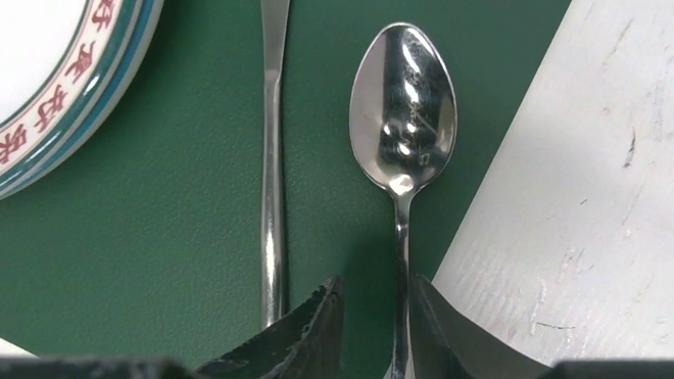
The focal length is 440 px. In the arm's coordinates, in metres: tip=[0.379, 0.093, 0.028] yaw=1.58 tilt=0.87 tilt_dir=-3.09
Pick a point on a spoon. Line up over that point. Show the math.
Spoon: at (404, 105)
Where the gripper would land: (377, 280)
Gap right in the picture ≈ 0.010 m
Gap up in the picture ≈ 0.060 m
Picture right, in the arm's axes = (cos(yaw), sin(yaw)) = (cos(1.58), sin(1.58)) = (-0.009, 1.000)
Picture up, in the arm's axes = (-sin(yaw), cos(yaw)) = (-1.000, -0.009)
Move = gap right * picture right + gap up * picture up = 0.010 * (-0.009, 1.000) + 0.060 * (-1.000, -0.009) = (-0.060, 0.009) m
Target = tip + move = (0.379, 0.093) + (-0.060, 0.009) = (0.319, 0.102) m
Distance to move = sqrt((-0.060)^2 + 0.009^2) = 0.061 m
Lined up before moving (within 0.02 m)? 0.061 >= 0.02, so no
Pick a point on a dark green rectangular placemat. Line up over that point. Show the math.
Dark green rectangular placemat: at (103, 265)
Where the gripper would land: (377, 280)
Gap right in the picture ≈ -0.104 m
Gap up in the picture ≈ 0.006 m
Picture right, in the arm's axes = (cos(yaw), sin(yaw)) = (cos(1.58), sin(1.58)) = (-0.009, 1.000)
Picture up, in the arm's axes = (-sin(yaw), cos(yaw)) = (-1.000, -0.009)
Move = gap right * picture right + gap up * picture up = -0.104 * (-0.009, 1.000) + 0.006 * (-1.000, -0.009) = (-0.005, -0.104) m
Target = tip + move = (0.379, 0.093) + (-0.005, -0.104) = (0.374, -0.011) m
Distance to move = sqrt((-0.005)^2 + (-0.104)^2) = 0.104 m
Lined up before moving (within 0.02 m)? 0.104 >= 0.02, so no
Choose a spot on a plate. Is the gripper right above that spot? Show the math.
Plate: at (46, 40)
Where the gripper would land: (377, 280)
Gap right in the picture ≈ -0.117 m
Gap up in the picture ≈ 0.086 m
Picture right, in the arm's axes = (cos(yaw), sin(yaw)) = (cos(1.58), sin(1.58)) = (-0.009, 1.000)
Picture up, in the arm's axes = (-sin(yaw), cos(yaw)) = (-1.000, -0.009)
Move = gap right * picture right + gap up * picture up = -0.117 * (-0.009, 1.000) + 0.086 * (-1.000, -0.009) = (-0.085, -0.118) m
Target = tip + move = (0.379, 0.093) + (-0.085, -0.118) = (0.294, -0.025) m
Distance to move = sqrt((-0.085)^2 + (-0.118)^2) = 0.145 m
Lined up (within 0.02 m)? 0.145 >= 0.02, so no
